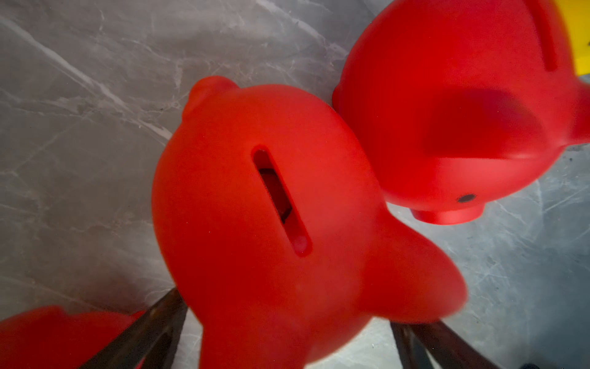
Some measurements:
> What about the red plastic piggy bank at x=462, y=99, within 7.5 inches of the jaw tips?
Yes
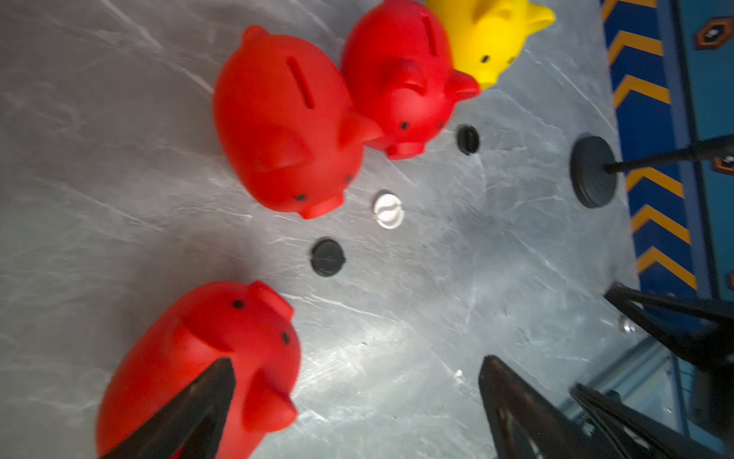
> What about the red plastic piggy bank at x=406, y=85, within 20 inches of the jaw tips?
Yes
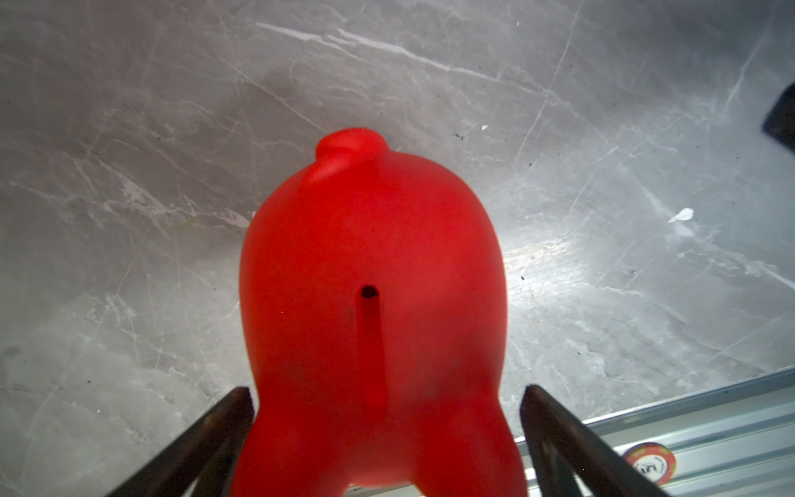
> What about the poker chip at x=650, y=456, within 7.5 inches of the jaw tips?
No
